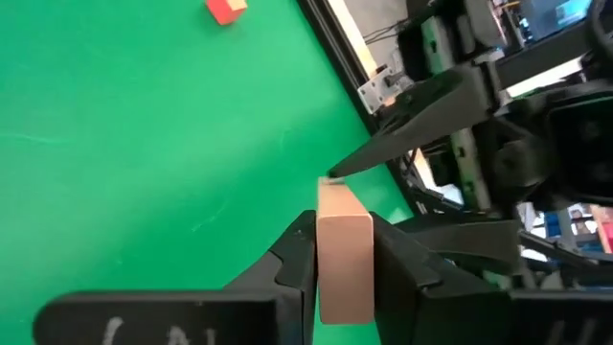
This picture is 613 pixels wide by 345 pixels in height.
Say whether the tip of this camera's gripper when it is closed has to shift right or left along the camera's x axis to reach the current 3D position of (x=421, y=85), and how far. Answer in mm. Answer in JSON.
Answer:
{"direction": "right", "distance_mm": 53}

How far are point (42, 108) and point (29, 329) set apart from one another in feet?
0.485

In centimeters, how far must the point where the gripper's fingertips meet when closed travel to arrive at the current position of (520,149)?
10.9

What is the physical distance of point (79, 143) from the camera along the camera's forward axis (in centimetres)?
23.3

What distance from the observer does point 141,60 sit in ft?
0.942

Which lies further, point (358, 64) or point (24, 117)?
point (358, 64)

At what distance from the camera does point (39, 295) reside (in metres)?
0.194

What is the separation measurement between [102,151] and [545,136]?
11.67 inches

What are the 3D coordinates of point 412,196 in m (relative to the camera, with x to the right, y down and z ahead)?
(0.195, 0.041, 0.586)

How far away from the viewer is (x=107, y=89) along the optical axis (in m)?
0.259

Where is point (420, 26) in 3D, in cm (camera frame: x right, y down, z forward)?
(6.6, -8.8, 18.2)

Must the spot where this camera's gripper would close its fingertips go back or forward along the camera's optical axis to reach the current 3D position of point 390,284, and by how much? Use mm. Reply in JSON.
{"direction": "back", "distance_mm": 37}

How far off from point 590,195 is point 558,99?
2.01 inches

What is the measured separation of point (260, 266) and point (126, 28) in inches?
12.33

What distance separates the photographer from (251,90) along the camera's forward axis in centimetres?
38.0

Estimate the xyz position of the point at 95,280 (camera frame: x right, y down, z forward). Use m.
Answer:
(-0.151, 0.074, 0.216)

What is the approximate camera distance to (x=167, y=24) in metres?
0.319

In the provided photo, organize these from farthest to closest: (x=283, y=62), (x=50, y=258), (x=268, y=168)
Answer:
(x=283, y=62) > (x=268, y=168) > (x=50, y=258)

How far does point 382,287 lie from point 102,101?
272 mm

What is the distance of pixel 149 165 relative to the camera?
0.267 m

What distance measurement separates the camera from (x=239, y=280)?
0.205ft

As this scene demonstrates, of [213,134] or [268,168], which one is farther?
[268,168]

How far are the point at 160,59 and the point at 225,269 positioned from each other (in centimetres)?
21.3

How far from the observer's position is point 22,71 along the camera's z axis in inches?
8.67

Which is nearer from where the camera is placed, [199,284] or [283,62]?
[199,284]

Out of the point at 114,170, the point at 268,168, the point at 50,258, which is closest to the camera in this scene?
the point at 50,258

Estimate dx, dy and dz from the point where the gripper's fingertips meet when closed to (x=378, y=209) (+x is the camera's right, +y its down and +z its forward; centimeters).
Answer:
(10.5, 3.7, 40.3)
